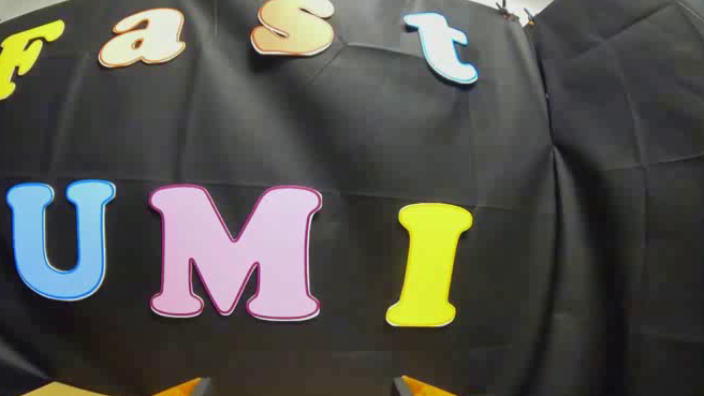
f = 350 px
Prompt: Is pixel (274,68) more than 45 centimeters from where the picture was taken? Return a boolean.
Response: True

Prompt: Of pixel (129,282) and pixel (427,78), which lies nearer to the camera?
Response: Pixel (129,282)

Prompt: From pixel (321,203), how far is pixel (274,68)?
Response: 35.1 centimeters

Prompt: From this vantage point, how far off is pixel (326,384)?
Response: 65.4 centimeters

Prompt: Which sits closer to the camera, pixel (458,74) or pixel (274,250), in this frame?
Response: Pixel (274,250)

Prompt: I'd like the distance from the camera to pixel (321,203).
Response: 68.3 centimeters

